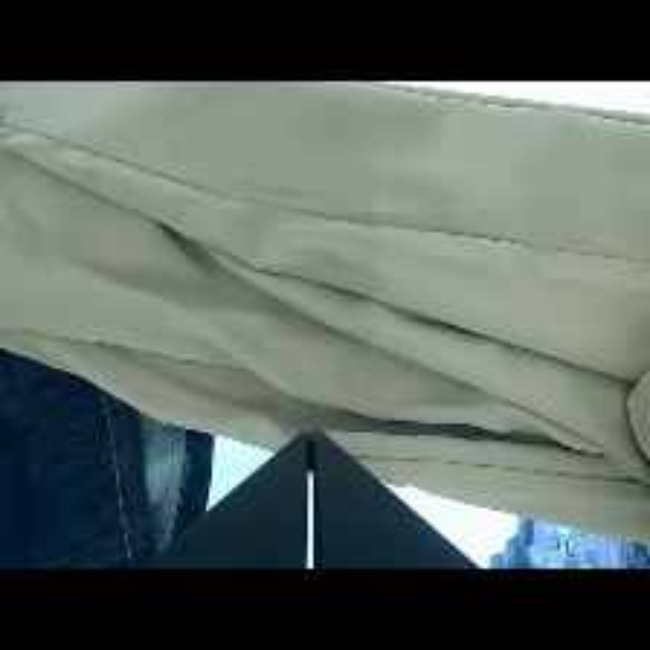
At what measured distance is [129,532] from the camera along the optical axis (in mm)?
373

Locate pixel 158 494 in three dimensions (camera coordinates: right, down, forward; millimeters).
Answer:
(-79, 86, 379)

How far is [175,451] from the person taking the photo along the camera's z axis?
1.265 ft

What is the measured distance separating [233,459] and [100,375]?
0.087 meters

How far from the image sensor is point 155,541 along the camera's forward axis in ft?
1.223

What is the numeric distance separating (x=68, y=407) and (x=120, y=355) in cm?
4.4

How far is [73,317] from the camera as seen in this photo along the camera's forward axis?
0.369 metres

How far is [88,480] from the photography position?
379 mm

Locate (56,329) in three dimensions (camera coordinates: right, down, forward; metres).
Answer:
(-0.131, -0.004, 0.370)

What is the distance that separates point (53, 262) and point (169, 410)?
100mm

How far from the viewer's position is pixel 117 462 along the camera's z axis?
0.381 meters

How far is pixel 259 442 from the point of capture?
1.228 ft

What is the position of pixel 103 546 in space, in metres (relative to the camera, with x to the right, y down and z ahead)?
(-0.106, 0.112, 0.371)

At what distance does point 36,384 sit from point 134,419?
0.194 ft

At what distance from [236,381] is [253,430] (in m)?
0.028

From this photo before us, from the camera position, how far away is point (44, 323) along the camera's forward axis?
14.57 inches

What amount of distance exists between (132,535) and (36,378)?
0.102 meters

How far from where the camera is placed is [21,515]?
376 mm
